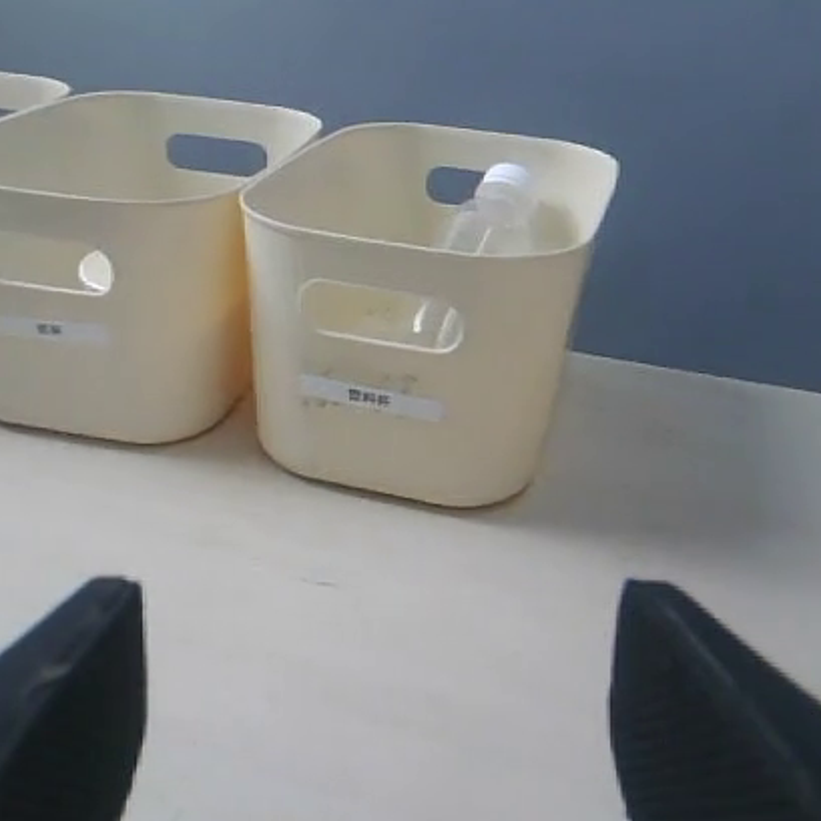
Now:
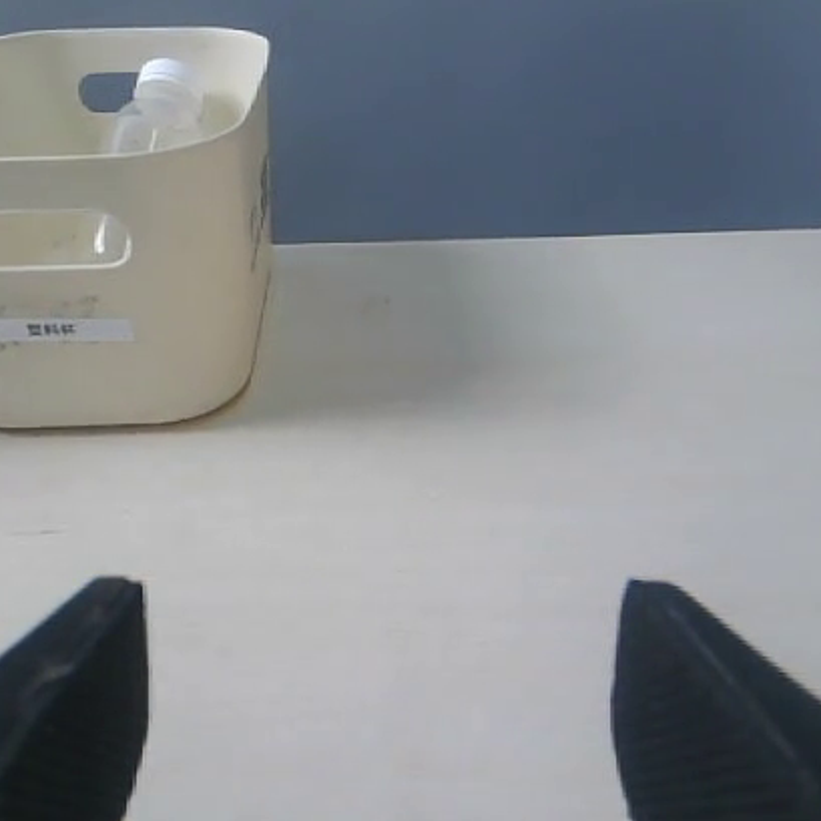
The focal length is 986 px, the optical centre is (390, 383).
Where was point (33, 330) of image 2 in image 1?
[353, 395]
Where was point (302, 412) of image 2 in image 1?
[577, 527]
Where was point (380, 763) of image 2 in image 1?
out of view
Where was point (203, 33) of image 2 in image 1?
[553, 146]
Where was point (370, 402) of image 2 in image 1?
[648, 533]
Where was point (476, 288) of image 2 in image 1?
[776, 440]
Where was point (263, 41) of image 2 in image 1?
[613, 162]
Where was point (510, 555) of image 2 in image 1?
hidden
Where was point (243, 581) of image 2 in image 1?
[499, 683]
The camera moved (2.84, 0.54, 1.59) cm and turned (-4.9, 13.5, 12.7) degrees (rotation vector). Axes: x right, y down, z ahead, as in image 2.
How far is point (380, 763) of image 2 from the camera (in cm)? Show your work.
In image 1: out of view, so can't triangulate
Estimated depth ≈ 31.8 cm
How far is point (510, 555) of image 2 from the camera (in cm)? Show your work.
In image 1: hidden, so can't triangulate
Estimated depth ≈ 40.0 cm
